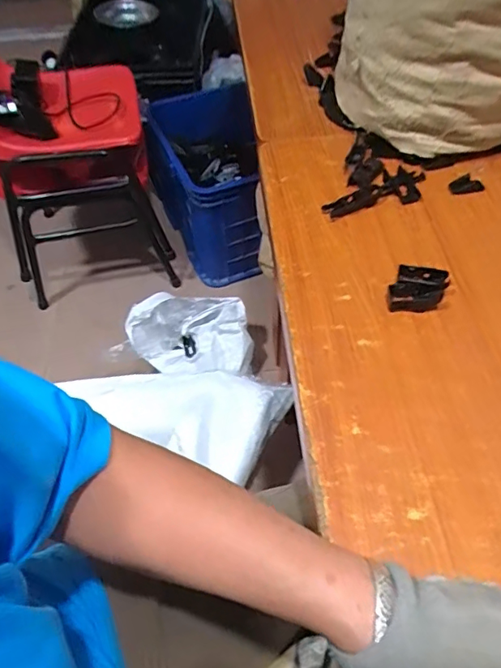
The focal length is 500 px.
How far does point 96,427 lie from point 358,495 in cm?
20.6

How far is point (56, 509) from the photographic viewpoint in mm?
280

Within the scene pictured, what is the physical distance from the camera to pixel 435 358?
1.519 feet

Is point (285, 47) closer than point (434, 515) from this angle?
No

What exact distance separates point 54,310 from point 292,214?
898 mm

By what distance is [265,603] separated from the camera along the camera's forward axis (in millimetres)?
288

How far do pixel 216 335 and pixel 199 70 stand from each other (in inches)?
42.28

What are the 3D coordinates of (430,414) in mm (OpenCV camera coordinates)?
(152, 68, 427)

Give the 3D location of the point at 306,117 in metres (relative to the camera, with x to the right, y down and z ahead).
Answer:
(0.081, -0.317, 0.735)

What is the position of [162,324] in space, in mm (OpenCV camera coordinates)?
(-193, -20, 1103)

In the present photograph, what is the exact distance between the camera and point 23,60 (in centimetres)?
115.3

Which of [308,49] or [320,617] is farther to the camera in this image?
[308,49]

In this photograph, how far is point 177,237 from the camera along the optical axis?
1.552 m

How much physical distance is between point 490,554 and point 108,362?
838 millimetres

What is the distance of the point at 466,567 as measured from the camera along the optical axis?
1.166 ft

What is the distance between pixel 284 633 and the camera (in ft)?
1.448

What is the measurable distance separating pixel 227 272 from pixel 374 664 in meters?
1.111

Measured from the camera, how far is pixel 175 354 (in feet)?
3.622

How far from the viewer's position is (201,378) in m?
0.919

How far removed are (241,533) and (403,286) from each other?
11.85 inches

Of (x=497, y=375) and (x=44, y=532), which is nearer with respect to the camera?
(x=44, y=532)

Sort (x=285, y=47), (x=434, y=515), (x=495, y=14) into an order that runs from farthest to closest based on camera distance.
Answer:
(x=285, y=47)
(x=495, y=14)
(x=434, y=515)

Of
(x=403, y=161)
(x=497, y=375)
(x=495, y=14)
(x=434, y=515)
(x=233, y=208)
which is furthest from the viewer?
(x=233, y=208)
